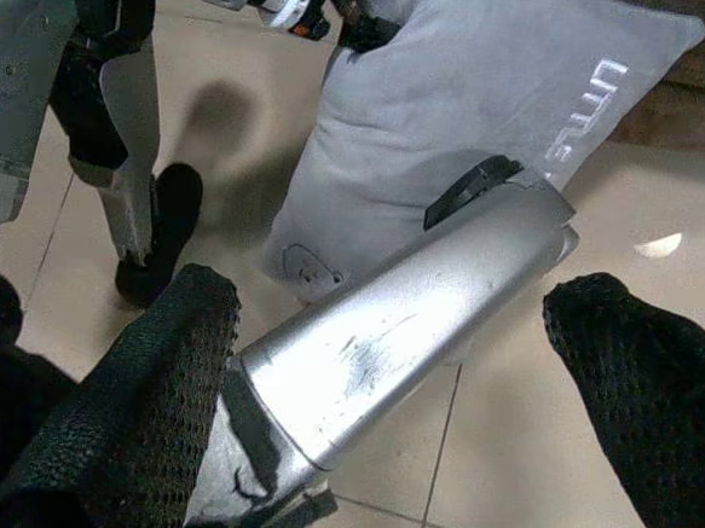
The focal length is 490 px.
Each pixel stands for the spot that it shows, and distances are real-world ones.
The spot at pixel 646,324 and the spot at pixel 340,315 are 13 cm apart.
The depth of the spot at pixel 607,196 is 58 cm.
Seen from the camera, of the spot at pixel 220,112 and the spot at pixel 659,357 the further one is the spot at pixel 220,112.
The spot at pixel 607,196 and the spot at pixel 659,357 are 59 cm apart.
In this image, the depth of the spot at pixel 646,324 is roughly 8 cm.
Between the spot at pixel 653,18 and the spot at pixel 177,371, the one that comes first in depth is the spot at pixel 177,371.
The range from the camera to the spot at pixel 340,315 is 20 cm.
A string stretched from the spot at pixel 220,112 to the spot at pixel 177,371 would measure 65 cm.
